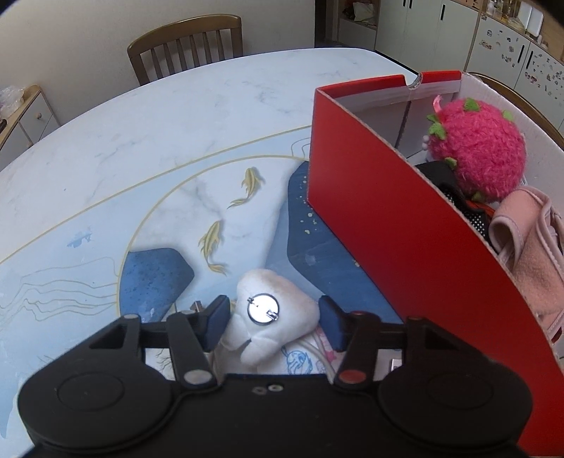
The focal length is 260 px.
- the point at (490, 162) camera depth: 5 in
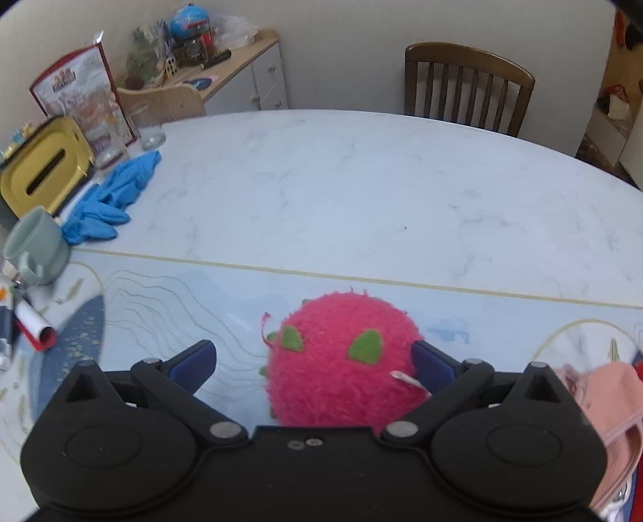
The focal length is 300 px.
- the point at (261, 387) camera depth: 8 in
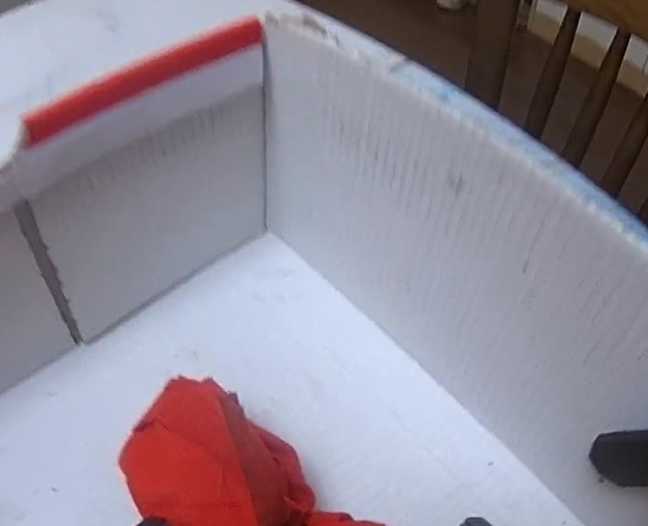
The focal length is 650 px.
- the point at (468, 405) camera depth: 9 in
